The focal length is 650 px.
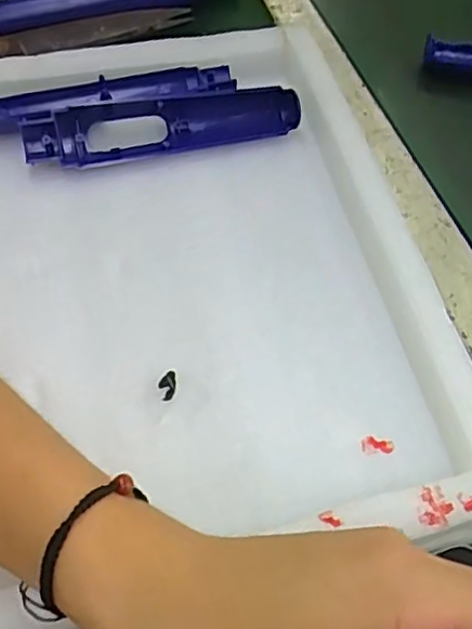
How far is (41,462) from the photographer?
253 mm

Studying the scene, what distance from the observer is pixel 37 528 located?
0.798ft

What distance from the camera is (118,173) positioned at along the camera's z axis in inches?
16.14

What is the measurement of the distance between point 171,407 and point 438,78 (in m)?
0.356

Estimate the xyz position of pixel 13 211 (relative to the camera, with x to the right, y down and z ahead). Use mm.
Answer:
(-134, -62, 394)

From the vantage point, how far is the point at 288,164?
40.6 centimetres

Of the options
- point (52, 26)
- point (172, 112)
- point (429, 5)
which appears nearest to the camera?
point (172, 112)

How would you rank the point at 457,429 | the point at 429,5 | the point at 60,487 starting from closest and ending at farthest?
the point at 60,487, the point at 457,429, the point at 429,5

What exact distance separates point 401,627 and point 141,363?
0.631ft

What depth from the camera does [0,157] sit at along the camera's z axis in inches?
16.29

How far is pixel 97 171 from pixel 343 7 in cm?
38.7

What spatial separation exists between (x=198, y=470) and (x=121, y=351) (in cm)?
7.6

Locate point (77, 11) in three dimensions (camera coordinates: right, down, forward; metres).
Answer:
(-0.124, -0.237, 0.501)

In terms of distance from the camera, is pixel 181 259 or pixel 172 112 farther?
pixel 172 112

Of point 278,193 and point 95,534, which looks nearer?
point 95,534

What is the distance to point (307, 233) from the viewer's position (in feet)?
1.244

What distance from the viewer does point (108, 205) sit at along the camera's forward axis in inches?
15.63

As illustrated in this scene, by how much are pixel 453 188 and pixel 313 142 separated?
206 millimetres

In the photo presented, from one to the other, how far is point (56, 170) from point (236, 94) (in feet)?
0.413

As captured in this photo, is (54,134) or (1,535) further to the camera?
(54,134)

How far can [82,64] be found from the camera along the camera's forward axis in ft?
1.424

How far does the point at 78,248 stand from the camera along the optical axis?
38.0cm

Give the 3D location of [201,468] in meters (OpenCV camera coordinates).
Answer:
(-0.016, 0.073, 0.314)
